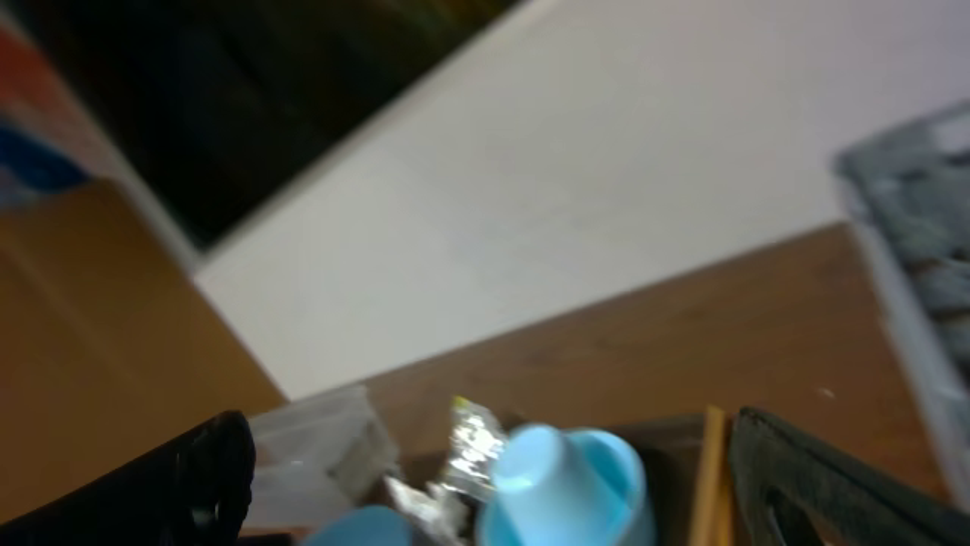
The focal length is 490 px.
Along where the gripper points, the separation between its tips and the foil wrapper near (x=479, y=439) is 287 mm.
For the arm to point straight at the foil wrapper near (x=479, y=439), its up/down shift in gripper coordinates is 268 mm down.
